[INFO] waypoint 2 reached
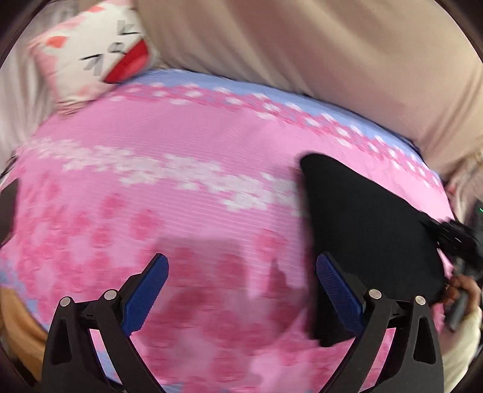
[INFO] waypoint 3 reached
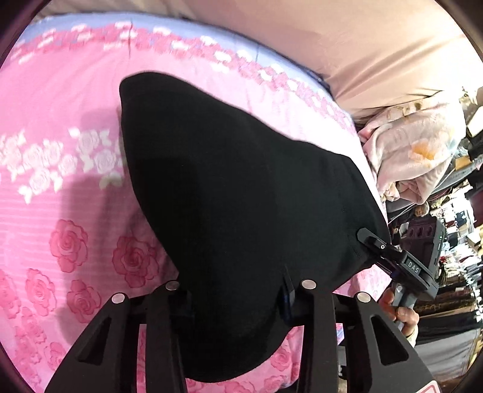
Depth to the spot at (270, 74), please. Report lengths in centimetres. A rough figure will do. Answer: 35
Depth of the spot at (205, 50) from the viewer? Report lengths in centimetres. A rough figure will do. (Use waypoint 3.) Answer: 26
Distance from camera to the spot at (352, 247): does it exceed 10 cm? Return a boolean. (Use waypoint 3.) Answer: true
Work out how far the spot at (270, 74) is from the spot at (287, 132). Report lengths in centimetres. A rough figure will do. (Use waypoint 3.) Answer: 19
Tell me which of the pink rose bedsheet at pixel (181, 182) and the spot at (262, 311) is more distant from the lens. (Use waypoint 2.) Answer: pink rose bedsheet at pixel (181, 182)
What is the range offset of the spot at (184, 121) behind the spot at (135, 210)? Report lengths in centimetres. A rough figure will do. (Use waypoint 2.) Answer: 12
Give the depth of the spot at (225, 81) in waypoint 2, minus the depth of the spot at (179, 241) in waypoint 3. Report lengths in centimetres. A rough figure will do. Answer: 35
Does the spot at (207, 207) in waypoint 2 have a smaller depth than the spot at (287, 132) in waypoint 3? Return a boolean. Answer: true
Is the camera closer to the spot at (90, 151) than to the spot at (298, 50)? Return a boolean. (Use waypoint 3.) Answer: true
